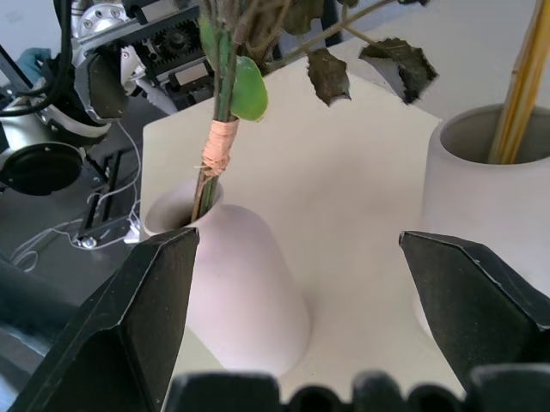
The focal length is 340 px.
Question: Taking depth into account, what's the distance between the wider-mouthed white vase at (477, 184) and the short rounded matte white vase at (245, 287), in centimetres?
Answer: Somewhere around 12.5 cm.

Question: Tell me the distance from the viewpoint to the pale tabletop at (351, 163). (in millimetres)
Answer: It's 399 mm away.

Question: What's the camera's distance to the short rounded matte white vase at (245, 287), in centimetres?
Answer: Roughly 18.9 cm from the viewpoint.

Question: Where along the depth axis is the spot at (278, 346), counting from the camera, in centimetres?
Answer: Maybe 22.4 cm.

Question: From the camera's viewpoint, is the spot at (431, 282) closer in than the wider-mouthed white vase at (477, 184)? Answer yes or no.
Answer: yes

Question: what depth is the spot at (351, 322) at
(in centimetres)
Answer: 25.1 cm from the camera.

